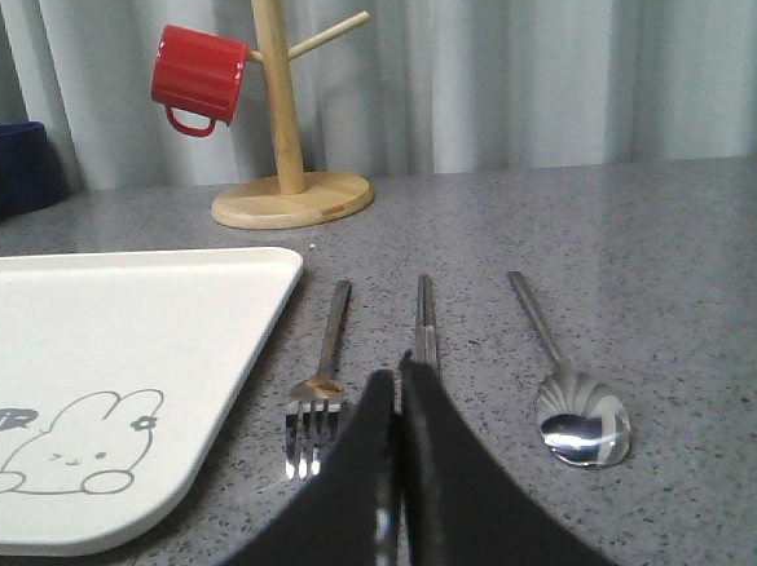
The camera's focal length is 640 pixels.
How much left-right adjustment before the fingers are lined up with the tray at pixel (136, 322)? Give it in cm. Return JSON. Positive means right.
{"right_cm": -15.9}
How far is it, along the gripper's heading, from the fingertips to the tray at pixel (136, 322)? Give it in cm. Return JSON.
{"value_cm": 24.7}
